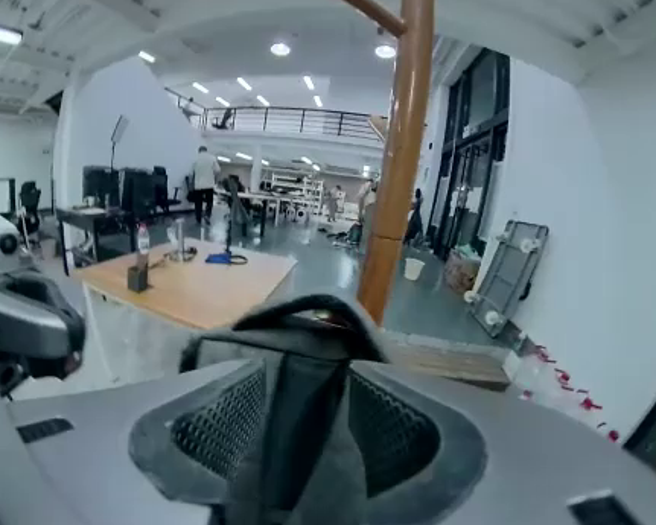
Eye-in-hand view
### Tell which is farther away: the surface at (426, 60) or the surface at (124, 200).
surface at (124, 200)

### If I'm looking through this camera, how far away is the surface at (413, 332)? I need it in meters. Digits only.
1.94

### distance camera the surface at (451, 323)
I need it in meters. Digits only.
2.18

### What's the z-distance of the surface at (431, 215) from the camera? I need it in meters. Digits only.
5.26

### What's the depth of the surface at (393, 302) in this frame? I need it in meters. Digits only.
2.46

### dist the surface at (413, 332) to the surface at (451, 323)? I need it in meters. Digits only.
0.55

### Estimate the distance between the camera and the surface at (96, 189). I need it in meters. Digits only.
2.39

